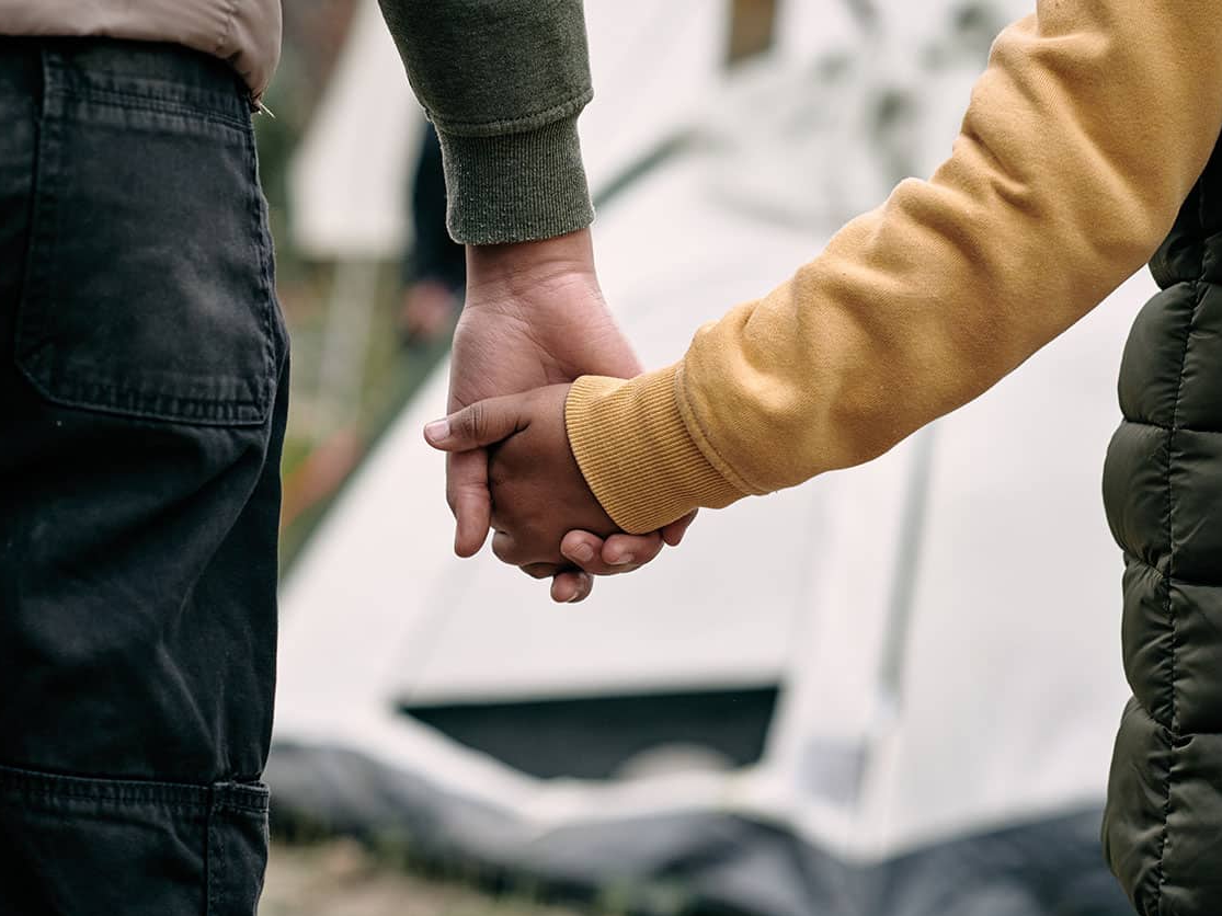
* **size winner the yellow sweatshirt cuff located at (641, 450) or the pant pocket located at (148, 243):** The pant pocket
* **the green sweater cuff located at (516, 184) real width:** 0.07 m
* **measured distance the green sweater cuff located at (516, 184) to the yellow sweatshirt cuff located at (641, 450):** 0.15 m
